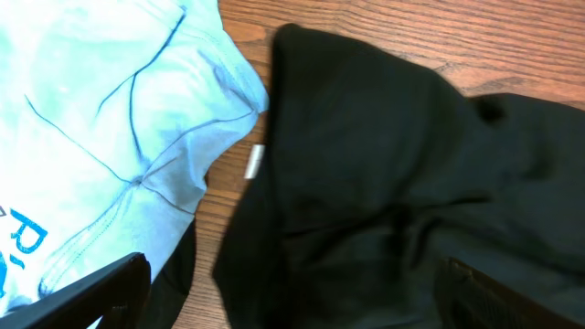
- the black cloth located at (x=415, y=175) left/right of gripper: Right
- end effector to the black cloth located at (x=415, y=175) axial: 12.1 centimetres
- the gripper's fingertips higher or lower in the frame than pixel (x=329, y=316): Higher
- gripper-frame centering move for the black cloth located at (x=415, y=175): 9.0 centimetres to the right, then 3.0 centimetres down
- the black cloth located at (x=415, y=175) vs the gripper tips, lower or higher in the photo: Higher
